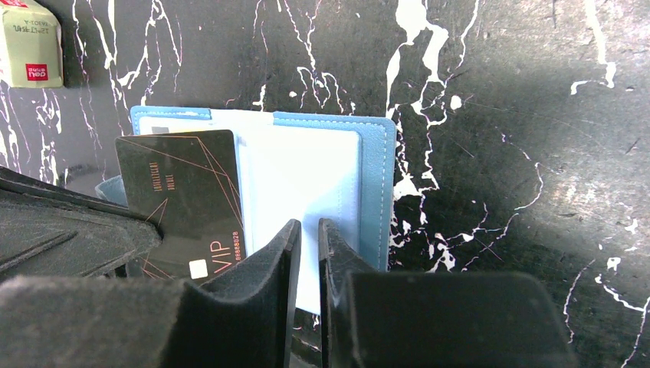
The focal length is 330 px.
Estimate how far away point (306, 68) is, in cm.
14.7
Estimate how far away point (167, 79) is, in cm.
19.7
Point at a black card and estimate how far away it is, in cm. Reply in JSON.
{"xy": [177, 165], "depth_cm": 16.4}
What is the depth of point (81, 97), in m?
0.255
